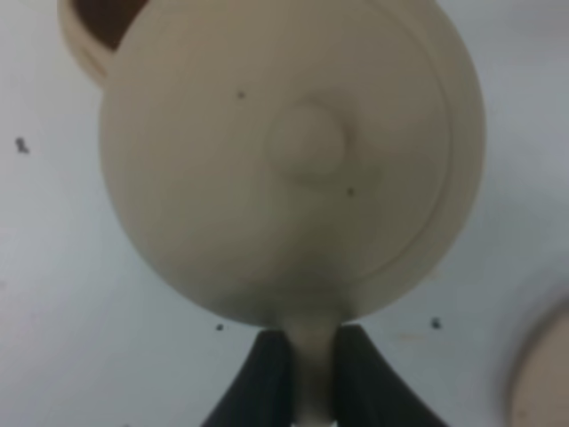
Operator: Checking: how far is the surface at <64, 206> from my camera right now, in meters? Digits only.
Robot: 0.206
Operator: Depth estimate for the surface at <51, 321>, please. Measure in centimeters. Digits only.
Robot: 21.0
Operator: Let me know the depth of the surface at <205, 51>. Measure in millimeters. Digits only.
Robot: 129
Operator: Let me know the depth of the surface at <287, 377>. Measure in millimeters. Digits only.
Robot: 100
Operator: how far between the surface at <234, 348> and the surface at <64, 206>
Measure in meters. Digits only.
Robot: 0.088
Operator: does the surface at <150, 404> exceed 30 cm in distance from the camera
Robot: no
